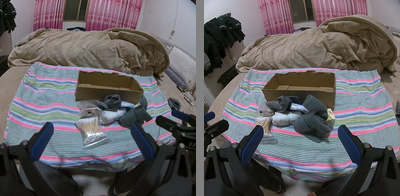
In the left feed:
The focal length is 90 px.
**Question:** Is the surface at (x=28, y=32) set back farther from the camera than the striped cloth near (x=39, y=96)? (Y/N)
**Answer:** Y

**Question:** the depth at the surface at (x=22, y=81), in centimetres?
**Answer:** Somewhere near 30.2 cm.

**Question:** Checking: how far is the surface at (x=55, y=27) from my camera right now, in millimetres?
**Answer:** It's roughly 1833 mm from the lens.

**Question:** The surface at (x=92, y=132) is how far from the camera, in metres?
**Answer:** Close to 0.226 m.

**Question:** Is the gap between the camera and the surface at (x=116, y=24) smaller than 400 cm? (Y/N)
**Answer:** Y

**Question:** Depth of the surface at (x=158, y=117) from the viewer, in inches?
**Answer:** The depth is 5.4 in.

